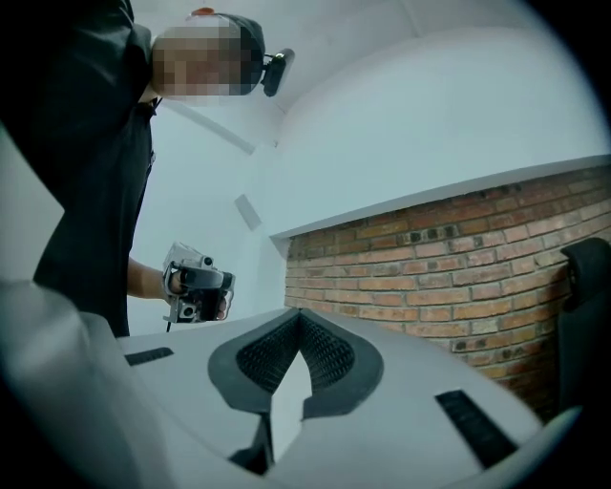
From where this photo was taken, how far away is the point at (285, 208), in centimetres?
84.1 centimetres

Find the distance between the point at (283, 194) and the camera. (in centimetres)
90.5 centimetres

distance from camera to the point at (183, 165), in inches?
26.6 inches

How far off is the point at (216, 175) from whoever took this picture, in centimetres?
83.7 centimetres

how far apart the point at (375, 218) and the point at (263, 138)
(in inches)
47.1 inches

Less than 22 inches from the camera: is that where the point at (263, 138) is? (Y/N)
N

